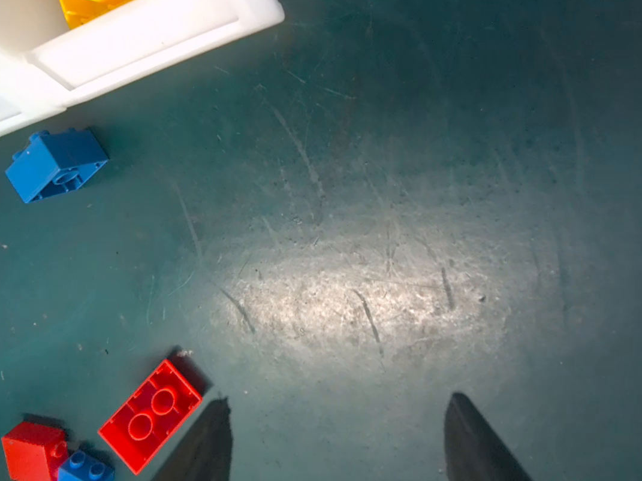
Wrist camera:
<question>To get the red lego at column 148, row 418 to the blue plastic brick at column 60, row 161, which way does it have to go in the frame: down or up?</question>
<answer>up</answer>
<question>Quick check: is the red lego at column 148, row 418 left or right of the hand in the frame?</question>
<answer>left</answer>
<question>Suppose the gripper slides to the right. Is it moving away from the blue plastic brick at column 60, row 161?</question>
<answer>yes</answer>
